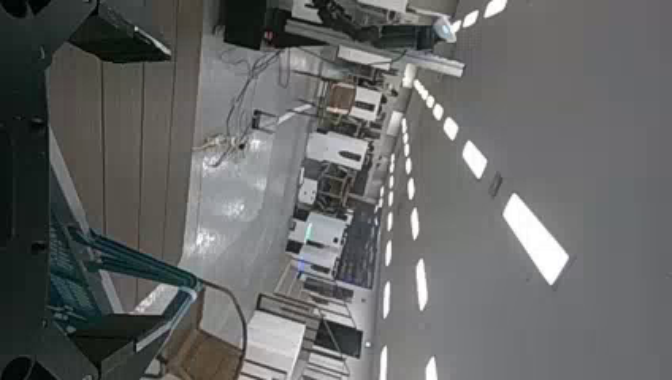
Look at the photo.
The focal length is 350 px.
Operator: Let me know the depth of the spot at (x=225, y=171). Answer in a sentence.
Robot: The distance from the camera to the spot at (x=225, y=171) is 298.2 cm.
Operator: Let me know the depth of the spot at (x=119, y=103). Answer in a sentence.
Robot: The distance from the camera to the spot at (x=119, y=103) is 52.9 cm.
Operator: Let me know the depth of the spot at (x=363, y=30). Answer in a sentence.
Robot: The distance from the camera to the spot at (x=363, y=30) is 197.4 cm.
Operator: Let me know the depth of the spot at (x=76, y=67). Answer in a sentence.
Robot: The distance from the camera to the spot at (x=76, y=67) is 44.4 cm.
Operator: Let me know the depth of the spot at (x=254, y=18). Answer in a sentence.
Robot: The distance from the camera to the spot at (x=254, y=18) is 202.7 cm.
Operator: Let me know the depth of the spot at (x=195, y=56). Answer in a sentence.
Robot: The distance from the camera to the spot at (x=195, y=56) is 69.5 cm.
